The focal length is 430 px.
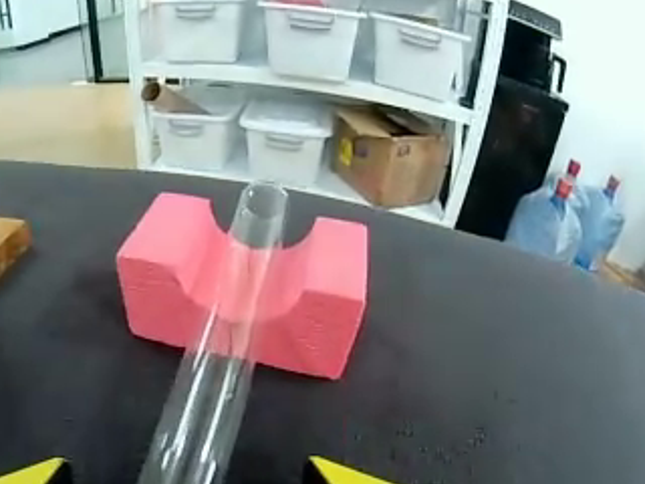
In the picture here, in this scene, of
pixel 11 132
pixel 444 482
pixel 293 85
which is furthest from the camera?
pixel 11 132

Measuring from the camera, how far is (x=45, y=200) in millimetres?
208

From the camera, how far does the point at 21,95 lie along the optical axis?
279.2cm

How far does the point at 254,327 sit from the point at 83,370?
64mm

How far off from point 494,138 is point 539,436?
59.34 inches

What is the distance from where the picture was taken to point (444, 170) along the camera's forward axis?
1.542 m

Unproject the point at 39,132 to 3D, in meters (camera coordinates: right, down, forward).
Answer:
(-1.680, -0.764, 2.171)

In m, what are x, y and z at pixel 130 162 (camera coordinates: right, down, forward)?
(-0.917, -0.418, 1.925)

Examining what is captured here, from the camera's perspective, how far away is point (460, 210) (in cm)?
164.0

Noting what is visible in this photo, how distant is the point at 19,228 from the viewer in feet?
0.536

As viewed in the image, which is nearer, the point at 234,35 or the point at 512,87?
the point at 234,35

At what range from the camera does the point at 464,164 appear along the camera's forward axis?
4.551 ft

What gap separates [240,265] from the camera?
0.453 feet

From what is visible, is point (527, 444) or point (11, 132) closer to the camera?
point (527, 444)

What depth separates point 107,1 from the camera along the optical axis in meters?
2.736

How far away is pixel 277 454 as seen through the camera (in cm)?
11.7

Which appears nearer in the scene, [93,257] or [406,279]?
[93,257]

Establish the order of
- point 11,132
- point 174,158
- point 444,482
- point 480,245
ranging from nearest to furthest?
point 444,482 → point 480,245 → point 174,158 → point 11,132

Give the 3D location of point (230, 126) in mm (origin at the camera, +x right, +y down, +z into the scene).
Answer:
(-301, -412, 1439)

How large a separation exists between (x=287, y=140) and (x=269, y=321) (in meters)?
1.306

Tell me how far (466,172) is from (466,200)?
24.0 cm

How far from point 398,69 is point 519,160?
0.599 metres

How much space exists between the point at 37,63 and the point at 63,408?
446.4 cm
